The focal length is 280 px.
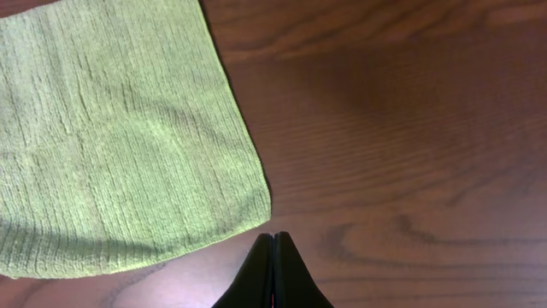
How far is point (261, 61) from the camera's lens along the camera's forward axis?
29.2 cm

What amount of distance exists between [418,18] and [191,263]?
1.144 feet

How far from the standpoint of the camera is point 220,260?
0.28 m

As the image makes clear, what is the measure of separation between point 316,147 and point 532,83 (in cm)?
23.3

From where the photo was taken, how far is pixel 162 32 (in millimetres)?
296

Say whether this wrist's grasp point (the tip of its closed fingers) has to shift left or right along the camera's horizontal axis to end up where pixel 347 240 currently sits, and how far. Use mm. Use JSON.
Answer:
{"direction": "right", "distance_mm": 77}

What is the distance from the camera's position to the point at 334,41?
292 millimetres

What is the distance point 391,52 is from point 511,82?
12.7cm

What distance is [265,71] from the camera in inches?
11.47

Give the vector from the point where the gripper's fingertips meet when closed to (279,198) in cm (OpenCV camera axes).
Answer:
(0.9, 1.2, 18.8)

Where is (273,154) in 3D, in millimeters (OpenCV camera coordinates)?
(2, 2, 286)

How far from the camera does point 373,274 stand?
275mm

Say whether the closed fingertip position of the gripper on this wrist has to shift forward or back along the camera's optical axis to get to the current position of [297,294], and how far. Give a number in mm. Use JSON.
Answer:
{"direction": "back", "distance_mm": 37}

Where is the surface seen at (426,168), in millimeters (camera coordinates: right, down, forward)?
(158, 16, 281)

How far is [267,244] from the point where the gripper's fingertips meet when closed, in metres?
0.01

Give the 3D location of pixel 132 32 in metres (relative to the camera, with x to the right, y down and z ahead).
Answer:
(-0.148, -0.130, 0.296)

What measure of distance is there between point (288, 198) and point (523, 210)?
0.24m

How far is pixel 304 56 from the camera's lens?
29.2 cm

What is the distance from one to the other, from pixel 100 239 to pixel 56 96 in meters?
0.16

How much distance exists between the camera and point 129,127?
0.29 m

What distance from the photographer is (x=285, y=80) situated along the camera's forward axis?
0.29 metres

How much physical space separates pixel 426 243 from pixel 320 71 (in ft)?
0.67
